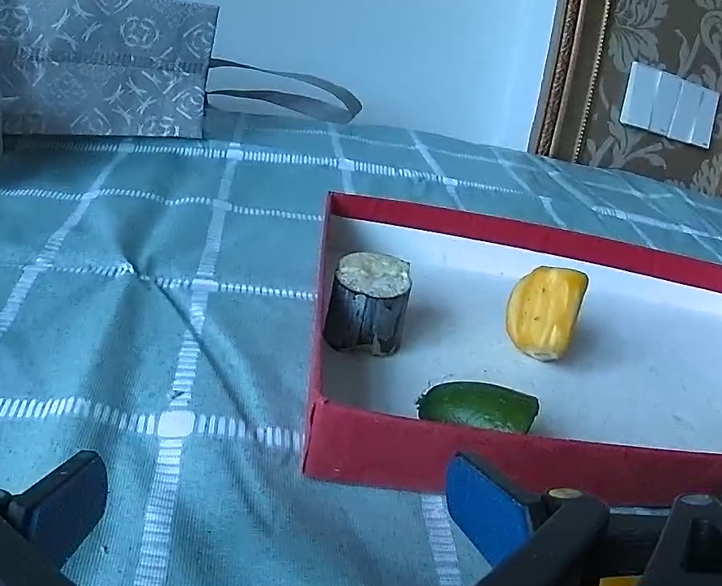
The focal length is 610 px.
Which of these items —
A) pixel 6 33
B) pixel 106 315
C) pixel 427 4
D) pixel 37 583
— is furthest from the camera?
pixel 427 4

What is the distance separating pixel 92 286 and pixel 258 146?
0.810ft

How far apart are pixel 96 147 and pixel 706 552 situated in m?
0.48

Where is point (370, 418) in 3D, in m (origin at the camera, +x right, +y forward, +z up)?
(0.003, 0.180, -0.038)

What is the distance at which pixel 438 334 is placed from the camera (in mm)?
289

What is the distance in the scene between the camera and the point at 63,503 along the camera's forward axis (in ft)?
0.33

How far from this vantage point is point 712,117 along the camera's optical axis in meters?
0.78

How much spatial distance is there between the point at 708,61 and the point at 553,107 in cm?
28.6

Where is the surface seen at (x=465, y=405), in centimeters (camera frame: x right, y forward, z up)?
(3.7, 20.6, -3.9)

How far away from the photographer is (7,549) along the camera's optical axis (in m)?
0.07

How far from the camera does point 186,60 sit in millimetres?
467

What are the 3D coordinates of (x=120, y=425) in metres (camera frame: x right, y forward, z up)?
(-0.084, 0.198, -0.047)

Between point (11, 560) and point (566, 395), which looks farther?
point (566, 395)

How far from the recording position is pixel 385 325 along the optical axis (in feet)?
0.84

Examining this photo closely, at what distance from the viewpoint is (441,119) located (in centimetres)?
77.9

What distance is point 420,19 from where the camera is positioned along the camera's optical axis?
2.342 ft

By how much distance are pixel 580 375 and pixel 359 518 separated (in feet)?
0.49

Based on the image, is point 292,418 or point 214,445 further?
point 292,418

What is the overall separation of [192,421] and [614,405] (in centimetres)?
18.9

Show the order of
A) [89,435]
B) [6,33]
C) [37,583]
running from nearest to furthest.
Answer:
[37,583] < [89,435] < [6,33]

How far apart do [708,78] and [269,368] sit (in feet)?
2.74

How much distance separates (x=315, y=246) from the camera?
0.36 metres

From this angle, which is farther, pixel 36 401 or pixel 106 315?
pixel 106 315
